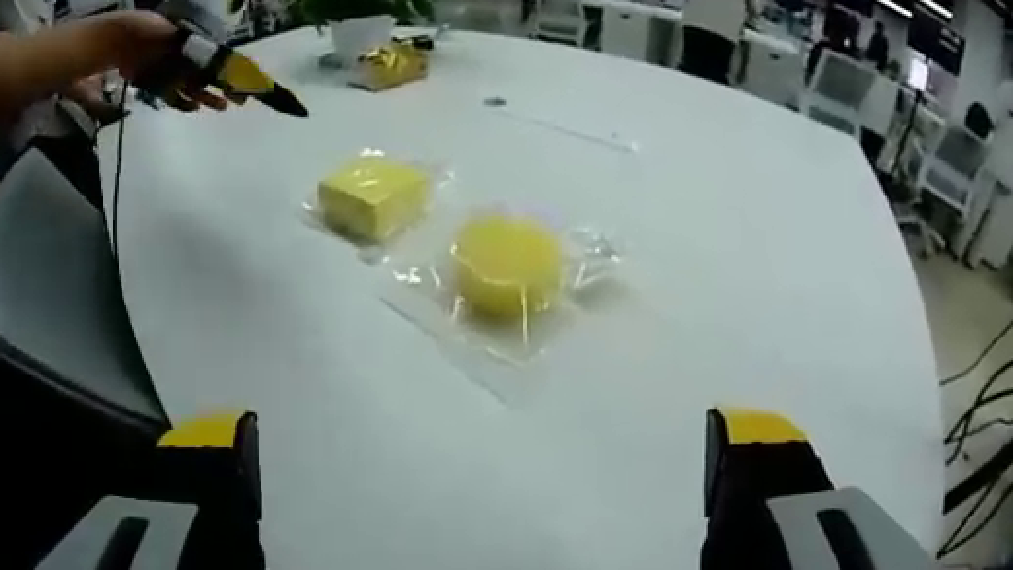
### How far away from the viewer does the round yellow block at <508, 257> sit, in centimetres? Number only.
28.1

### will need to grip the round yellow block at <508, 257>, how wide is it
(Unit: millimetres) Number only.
74

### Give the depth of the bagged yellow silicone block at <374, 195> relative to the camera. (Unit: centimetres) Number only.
34.5

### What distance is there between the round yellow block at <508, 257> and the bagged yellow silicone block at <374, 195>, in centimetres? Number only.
13.7

